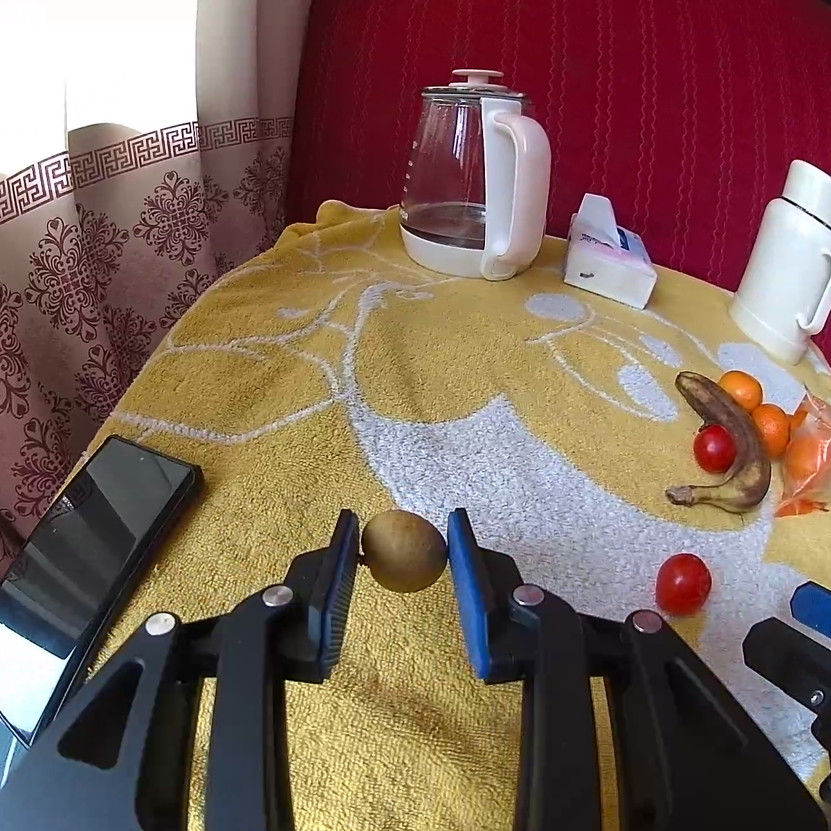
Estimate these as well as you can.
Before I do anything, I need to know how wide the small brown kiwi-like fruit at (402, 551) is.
28 millimetres
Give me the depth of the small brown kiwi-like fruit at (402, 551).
113 millimetres
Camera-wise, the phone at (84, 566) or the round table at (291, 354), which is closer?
The phone
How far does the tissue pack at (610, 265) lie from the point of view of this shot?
325 millimetres
